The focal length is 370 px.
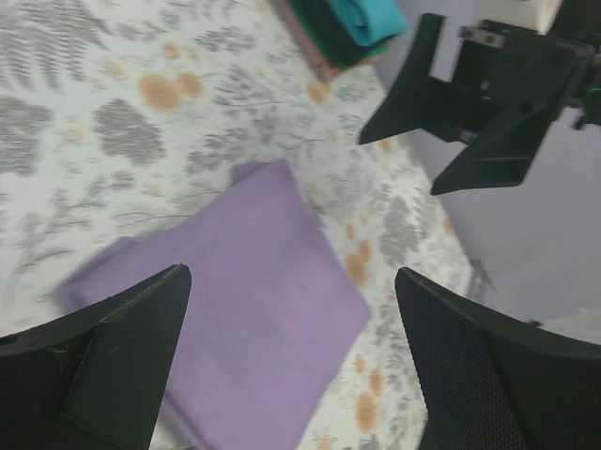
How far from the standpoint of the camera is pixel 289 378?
0.36 metres

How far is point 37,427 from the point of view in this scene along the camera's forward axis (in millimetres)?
65

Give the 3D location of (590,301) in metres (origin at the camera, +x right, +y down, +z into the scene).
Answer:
(0.621, 0.153, 0.761)

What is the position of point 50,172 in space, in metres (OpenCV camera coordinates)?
(-0.173, -0.040, 0.260)

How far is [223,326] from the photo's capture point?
0.33m

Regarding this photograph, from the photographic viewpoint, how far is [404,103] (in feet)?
1.09

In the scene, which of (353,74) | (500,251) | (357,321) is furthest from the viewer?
(500,251)

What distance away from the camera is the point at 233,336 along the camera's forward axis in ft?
1.08

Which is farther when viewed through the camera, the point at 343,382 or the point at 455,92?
the point at 343,382

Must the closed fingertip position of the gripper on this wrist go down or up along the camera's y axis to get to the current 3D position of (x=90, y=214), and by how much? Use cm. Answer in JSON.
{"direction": "up", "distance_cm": 2.9}

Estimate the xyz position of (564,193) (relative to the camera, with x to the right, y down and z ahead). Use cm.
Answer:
(51.5, -6.6, 69.0)

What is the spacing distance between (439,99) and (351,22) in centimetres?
24.4

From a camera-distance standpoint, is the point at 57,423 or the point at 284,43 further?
the point at 284,43

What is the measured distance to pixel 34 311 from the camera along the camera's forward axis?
232mm

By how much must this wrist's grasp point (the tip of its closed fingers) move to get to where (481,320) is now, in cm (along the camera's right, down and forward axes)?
(4.7, 0.4, -6.2)

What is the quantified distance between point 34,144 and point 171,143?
0.11 metres

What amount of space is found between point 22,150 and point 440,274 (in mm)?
644

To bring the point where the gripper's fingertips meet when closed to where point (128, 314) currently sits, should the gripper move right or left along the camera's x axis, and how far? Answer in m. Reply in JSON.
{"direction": "left", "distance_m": 0.042}

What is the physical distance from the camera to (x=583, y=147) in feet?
2.11

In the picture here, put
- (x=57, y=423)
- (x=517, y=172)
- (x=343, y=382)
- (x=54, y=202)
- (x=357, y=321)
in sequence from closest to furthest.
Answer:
(x=57, y=423) < (x=54, y=202) < (x=517, y=172) < (x=343, y=382) < (x=357, y=321)

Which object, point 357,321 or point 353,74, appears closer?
point 357,321

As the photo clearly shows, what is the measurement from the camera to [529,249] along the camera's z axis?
773 mm

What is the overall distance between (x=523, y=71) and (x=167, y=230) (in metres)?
0.30

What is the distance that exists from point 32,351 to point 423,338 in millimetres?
102

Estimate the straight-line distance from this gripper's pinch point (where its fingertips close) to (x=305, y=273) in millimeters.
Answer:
272

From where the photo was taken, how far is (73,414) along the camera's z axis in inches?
2.88

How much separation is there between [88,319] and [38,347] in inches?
0.86
